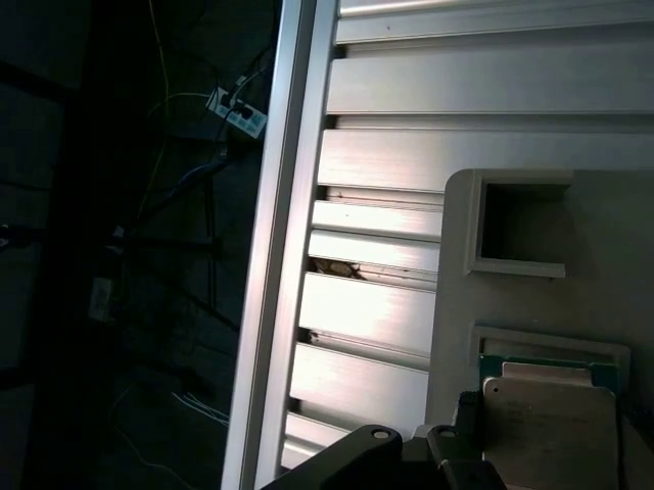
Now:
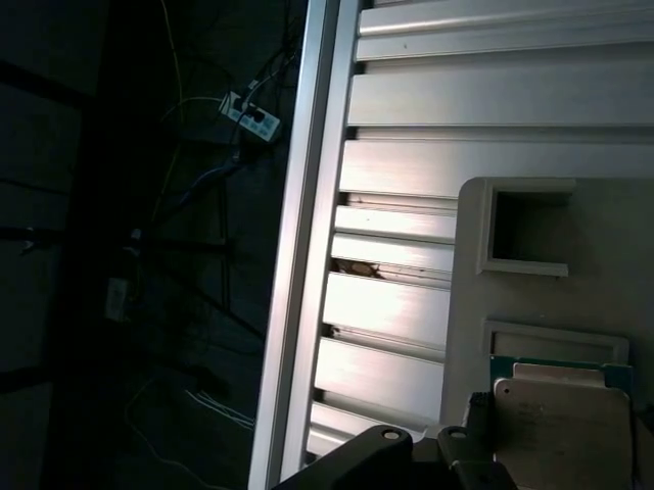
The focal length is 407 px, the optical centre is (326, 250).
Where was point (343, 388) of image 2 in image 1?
[321, 398]
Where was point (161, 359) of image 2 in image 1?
[146, 361]
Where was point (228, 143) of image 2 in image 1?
[215, 140]
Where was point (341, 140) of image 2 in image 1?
[320, 128]
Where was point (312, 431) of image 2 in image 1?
[286, 444]
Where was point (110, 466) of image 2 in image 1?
[94, 470]
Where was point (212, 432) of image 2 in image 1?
[198, 435]
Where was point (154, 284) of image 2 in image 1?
[139, 283]
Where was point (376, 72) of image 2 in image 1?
[358, 57]
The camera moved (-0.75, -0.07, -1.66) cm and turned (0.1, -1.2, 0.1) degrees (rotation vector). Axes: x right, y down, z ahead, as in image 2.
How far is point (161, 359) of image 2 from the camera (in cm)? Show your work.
Same point in image 1: (146, 361)
Lens distortion: small
Corrected for the turn = (146, 361) rotated by (-0.1, 1.2, -0.1) degrees = (156, 361)
Shift in x = 156 - 161 = -5 px, too small to triangulate
Depth ≈ 108.6 cm
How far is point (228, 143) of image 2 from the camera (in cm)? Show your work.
Same point in image 1: (215, 140)
Lens distortion: small
Corrected for the turn = (215, 140) rotated by (-0.1, 1.2, -0.1) degrees = (224, 142)
Shift in x = 224 - 228 = -4 px, too small to triangulate
Depth ≈ 104.4 cm
